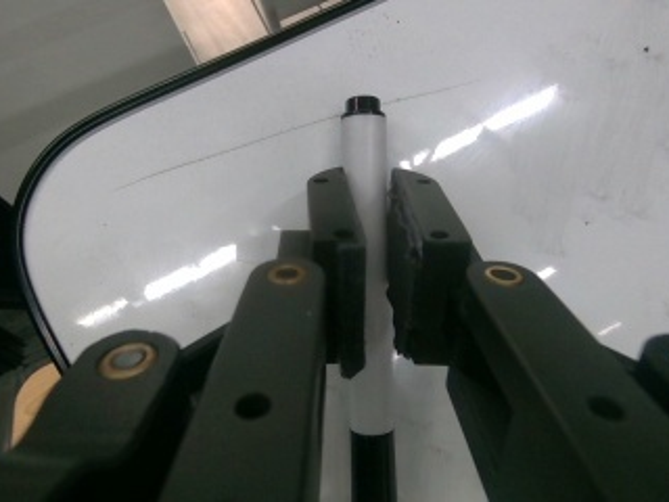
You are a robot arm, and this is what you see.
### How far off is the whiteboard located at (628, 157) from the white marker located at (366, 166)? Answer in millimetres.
71 millimetres

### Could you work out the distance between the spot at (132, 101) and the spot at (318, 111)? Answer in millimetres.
43 millimetres

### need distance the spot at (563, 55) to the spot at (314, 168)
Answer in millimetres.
71 millimetres

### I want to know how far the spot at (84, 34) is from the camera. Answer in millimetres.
1085 millimetres

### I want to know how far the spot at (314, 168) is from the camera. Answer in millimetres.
108 millimetres

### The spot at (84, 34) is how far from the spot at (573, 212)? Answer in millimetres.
1278 millimetres

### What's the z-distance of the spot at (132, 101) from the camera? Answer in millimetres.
106 millimetres

